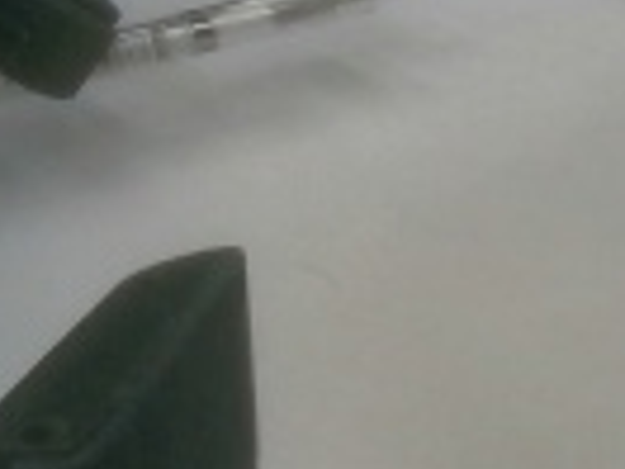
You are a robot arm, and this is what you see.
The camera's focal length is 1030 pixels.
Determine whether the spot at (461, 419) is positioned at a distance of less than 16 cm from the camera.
no

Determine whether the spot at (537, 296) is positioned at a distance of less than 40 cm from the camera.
yes

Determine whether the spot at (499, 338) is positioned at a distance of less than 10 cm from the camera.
no

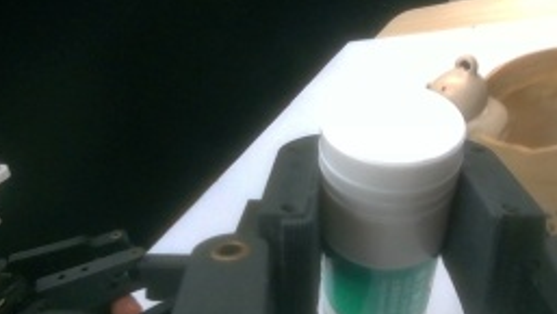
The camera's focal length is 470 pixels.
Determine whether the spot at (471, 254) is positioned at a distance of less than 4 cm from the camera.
no

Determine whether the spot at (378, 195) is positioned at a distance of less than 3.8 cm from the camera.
no

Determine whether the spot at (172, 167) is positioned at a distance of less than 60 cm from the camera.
no

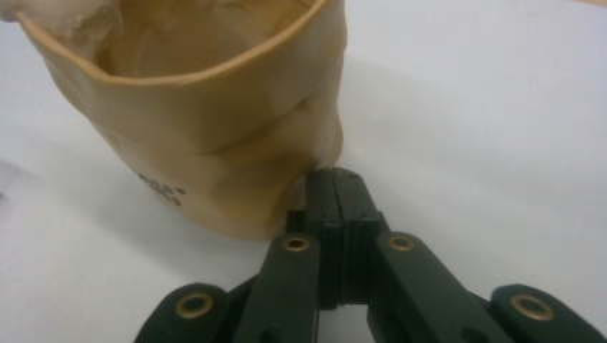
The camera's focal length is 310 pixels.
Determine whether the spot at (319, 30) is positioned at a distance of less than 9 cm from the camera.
yes

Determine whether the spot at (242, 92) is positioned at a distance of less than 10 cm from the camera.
yes

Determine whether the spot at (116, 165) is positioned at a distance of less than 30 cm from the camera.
yes

